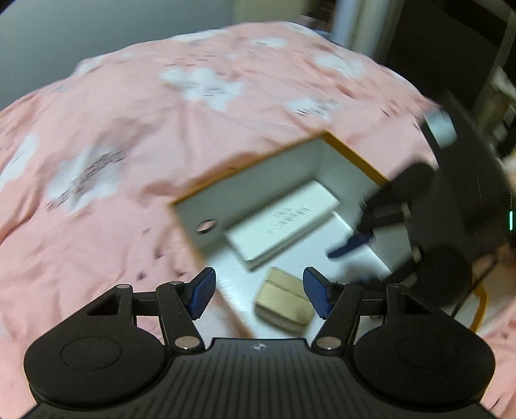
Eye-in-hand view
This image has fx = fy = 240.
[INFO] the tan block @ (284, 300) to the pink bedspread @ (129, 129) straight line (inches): 14.1
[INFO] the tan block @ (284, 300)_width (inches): 2.5
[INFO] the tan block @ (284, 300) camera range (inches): 9.0
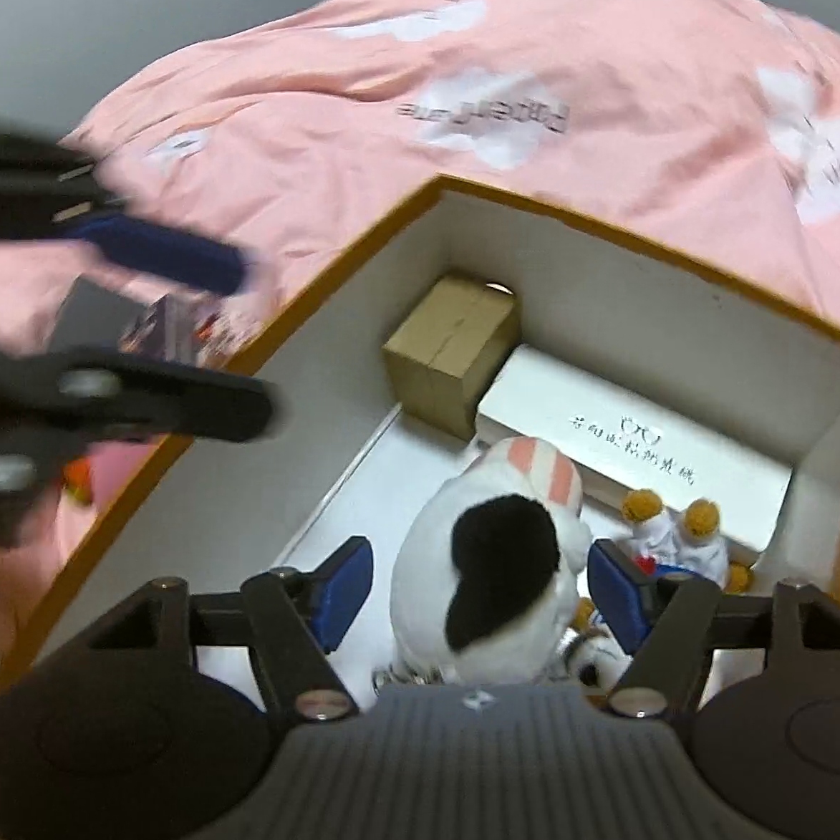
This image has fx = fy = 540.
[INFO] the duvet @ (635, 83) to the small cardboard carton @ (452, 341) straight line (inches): 11.4
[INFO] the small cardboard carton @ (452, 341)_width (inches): 2.1
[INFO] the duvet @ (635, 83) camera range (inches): 14.1
